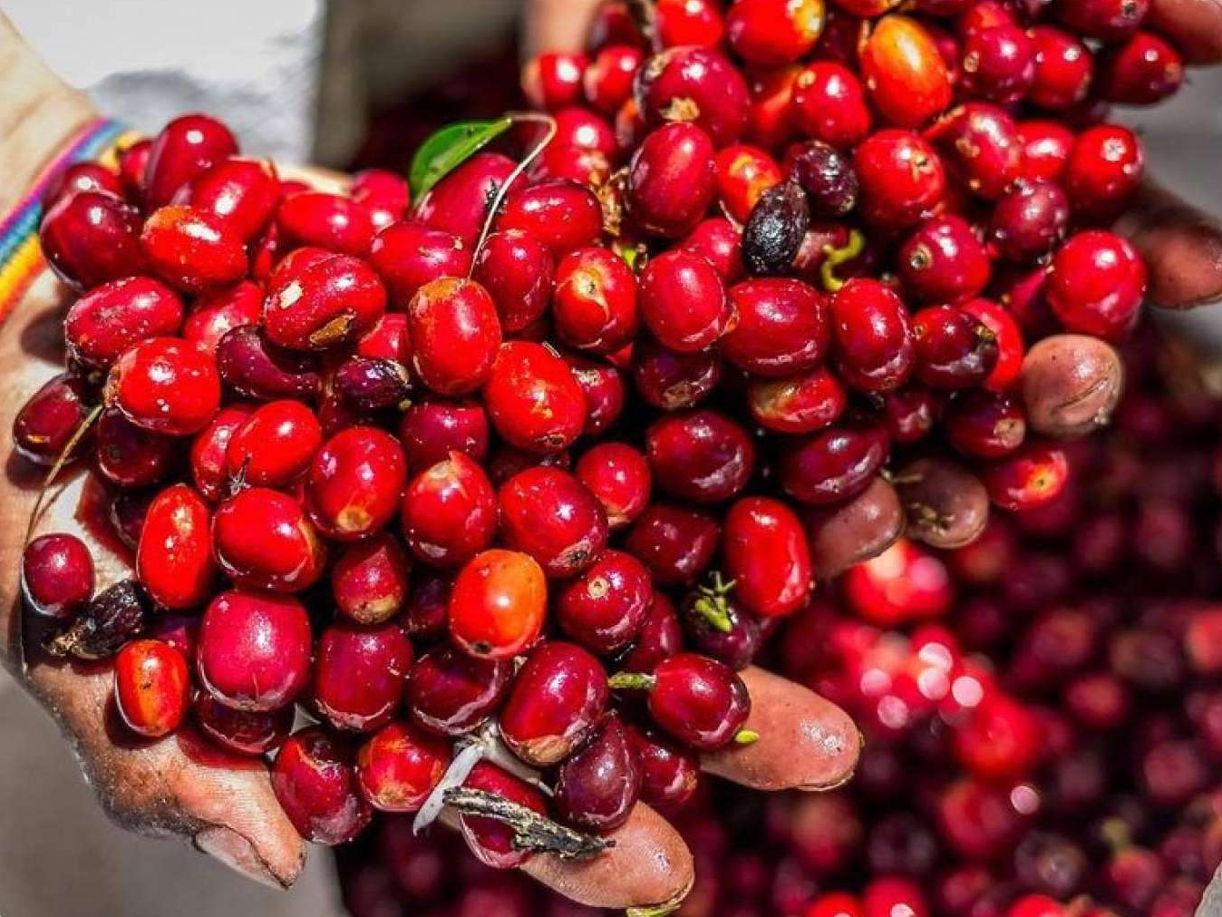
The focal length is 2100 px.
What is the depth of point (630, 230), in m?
0.299
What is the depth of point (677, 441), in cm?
28.5
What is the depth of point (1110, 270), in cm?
29.6
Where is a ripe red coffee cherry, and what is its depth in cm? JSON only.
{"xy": [693, 698], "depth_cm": 28.1}
